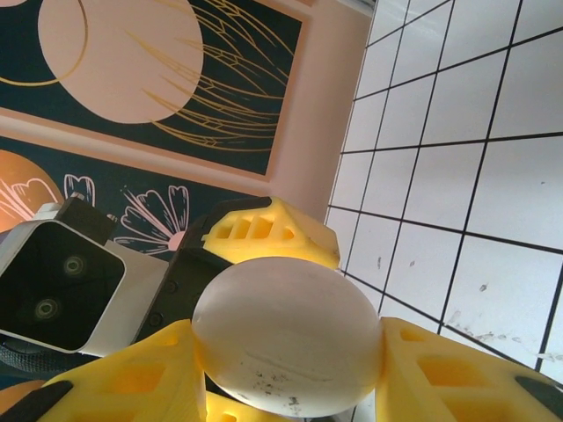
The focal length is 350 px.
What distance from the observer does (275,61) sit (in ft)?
2.18

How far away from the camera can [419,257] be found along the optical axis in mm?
419

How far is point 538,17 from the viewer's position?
33.8cm

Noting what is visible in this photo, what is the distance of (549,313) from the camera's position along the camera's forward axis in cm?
27.8

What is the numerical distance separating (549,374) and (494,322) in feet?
0.18

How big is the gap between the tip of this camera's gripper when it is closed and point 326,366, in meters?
0.02

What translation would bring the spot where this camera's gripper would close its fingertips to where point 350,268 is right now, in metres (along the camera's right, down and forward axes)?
(0.107, 0.050, 0.453)

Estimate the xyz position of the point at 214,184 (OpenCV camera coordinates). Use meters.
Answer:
(-0.126, -0.057, 0.653)

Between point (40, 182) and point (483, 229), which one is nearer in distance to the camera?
point (483, 229)

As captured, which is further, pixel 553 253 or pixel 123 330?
pixel 553 253

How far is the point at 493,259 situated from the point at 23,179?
2.169 ft

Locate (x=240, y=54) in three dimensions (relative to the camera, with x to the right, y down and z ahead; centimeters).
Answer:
(-7.5, -29.8, 64.1)

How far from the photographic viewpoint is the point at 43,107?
0.55 m

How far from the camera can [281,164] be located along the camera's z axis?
690 mm

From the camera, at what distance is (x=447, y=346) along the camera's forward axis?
73 mm

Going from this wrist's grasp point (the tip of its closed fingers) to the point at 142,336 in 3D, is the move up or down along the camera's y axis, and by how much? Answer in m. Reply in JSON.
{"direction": "down", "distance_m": 0.019}

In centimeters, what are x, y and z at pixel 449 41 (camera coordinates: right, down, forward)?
(21.7, -22.4, 44.5)

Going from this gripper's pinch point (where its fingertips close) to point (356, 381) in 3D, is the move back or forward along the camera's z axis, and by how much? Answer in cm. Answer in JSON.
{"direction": "back", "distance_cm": 1.7}

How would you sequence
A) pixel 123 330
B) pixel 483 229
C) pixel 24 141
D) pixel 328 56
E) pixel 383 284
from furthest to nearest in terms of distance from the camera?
pixel 328 56, pixel 24 141, pixel 383 284, pixel 483 229, pixel 123 330

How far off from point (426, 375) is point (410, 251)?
1.297ft

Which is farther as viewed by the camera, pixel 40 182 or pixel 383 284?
pixel 40 182

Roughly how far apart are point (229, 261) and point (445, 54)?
43.9cm

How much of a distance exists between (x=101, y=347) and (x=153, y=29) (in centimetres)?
59.7

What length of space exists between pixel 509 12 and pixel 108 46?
1.874 feet

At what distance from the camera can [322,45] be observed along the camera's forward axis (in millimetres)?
691

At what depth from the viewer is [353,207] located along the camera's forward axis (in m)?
0.58

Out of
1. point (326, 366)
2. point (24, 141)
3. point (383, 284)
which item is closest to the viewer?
point (326, 366)
